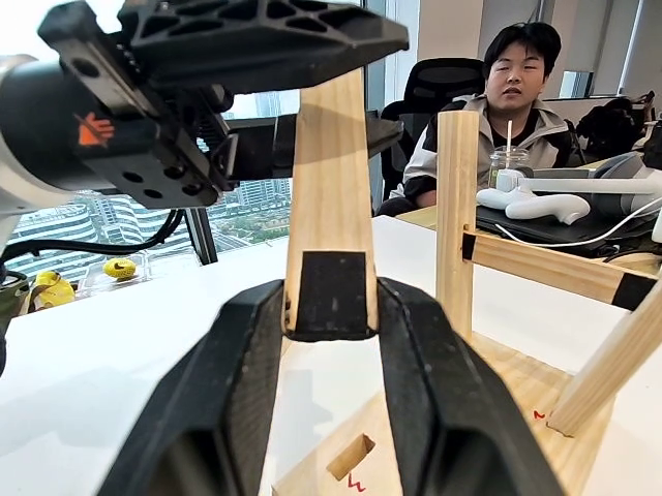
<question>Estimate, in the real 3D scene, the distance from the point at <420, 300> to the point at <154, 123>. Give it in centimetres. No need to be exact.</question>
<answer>11 centimetres</answer>
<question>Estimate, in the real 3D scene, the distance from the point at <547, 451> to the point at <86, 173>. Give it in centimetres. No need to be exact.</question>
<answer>31 centimetres</answer>
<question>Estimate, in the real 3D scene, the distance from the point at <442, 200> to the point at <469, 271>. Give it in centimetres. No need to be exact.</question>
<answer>7 centimetres</answer>
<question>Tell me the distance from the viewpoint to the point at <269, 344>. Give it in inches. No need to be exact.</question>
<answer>3 inches</answer>
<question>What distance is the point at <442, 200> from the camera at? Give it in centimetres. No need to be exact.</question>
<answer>26 centimetres</answer>
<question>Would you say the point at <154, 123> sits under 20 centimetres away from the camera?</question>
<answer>yep</answer>
